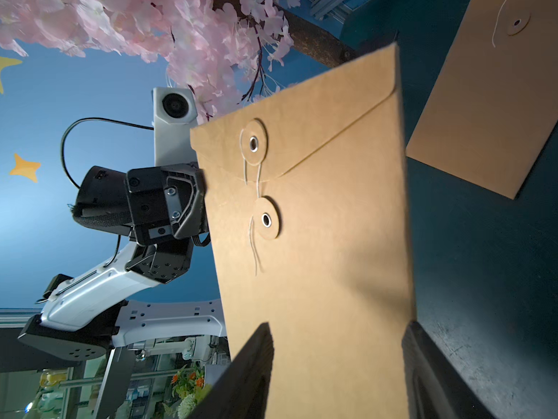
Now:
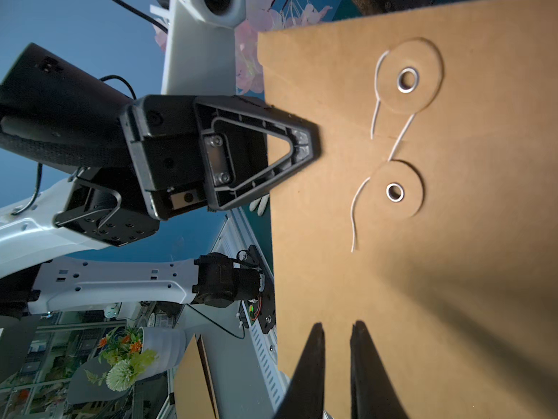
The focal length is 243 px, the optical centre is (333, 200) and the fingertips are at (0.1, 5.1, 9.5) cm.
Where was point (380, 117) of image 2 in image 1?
[247, 169]
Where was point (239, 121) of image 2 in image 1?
[181, 177]
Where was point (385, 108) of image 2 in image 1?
[248, 163]
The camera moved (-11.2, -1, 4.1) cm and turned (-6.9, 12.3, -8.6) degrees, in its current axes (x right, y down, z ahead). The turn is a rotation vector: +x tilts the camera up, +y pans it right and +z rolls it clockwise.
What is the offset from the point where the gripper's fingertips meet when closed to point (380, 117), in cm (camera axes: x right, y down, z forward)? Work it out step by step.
Same point in image 1: (247, 169)
Lens distortion: small
Without the rotation = (247, 169) rotated by (6.9, -12.3, 8.6) degrees = (188, 115)
Parallax in x = 188 - 380 = -192 px
Pixels from centre = 188 - 333 = -145 px
Depth = (focal length * move right - pixels from centre * move ahead) / parallax = (243 * (-11.2) - (-145) * 4.1) / (-192) = (-2721.6 - (-594.5)) / (-192) = -2127.1 / (-192) = 11.1 cm
Right of the camera: about 2.1 cm
Down from the camera: about -3.6 cm
Offset = (right, down, depth) - fingertips = (2.1, -3.6, 11.1) - (0.1, 5.1, 9.5) = (2.0, -8.7, 1.6) cm
Between the fingers? no
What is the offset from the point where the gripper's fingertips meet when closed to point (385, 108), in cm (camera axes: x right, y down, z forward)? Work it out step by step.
Same point in image 1: (248, 163)
Lens distortion: small
Without the rotation = (248, 163) rotated by (6.9, -12.3, 8.6) degrees = (190, 108)
Parallax in x = 190 - 385 = -195 px
Pixels from centre = 190 - 333 = -143 px
Depth = (focal length * move right - pixels from centre * move ahead) / parallax = (243 * (-11.2) - (-143) * 4.1) / (-195) = (-2721.6 - (-586.3)) / (-195) = -2135.3 / (-195) = 11.0 cm
Right of the camera: about 2.3 cm
Down from the camera: about -3.8 cm
Offset = (right, down, depth) - fingertips = (2.3, -3.8, 11.0) - (0.1, 5.1, 9.5) = (2.2, -8.9, 1.5) cm
Between the fingers? no
